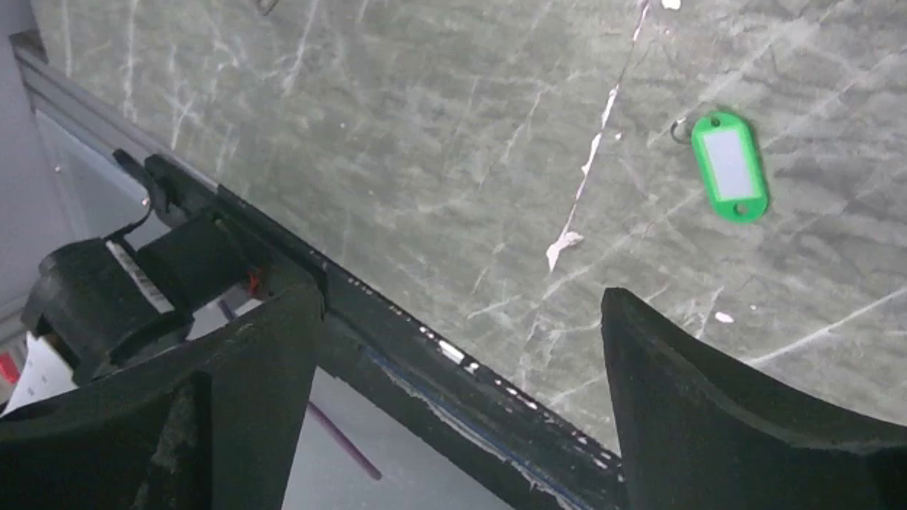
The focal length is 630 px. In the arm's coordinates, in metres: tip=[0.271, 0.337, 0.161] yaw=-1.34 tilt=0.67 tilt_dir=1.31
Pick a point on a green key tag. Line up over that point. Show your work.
Green key tag: at (721, 135)
Where the gripper would land: (684, 99)
Error right in the picture ≈ 0.018 m
Error up in the picture ≈ -0.009 m
Picture right, in the arm's axes = (cos(yaw), sin(yaw)) = (cos(-1.34), sin(-1.34)) = (0.229, -0.973)
Picture up, in the arm's axes = (-sin(yaw), cos(yaw)) = (0.973, 0.229)
Move = error right × picture right + error up × picture up = 0.018 × (0.229, -0.973) + (-0.009) × (0.973, 0.229) = (-0.005, -0.020) m
New position = tip + move = (0.271, 0.337) + (-0.005, -0.020) = (0.266, 0.317) m
Distance to move = √((-0.005)² + (-0.020)²) = 0.021 m
Lined up to begin with (within 0.02 m)? 0.021 ≥ 0.02, so no
